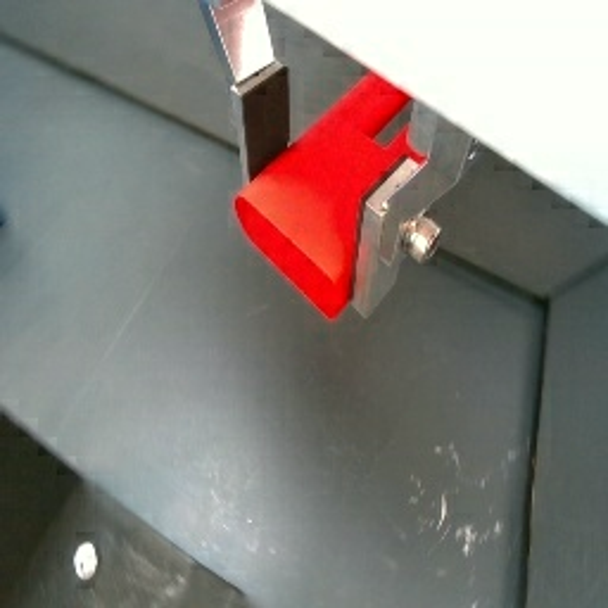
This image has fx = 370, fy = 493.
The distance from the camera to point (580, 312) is 9.1 in.
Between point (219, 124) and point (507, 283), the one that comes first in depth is point (507, 283).
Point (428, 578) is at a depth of 7.3 in.
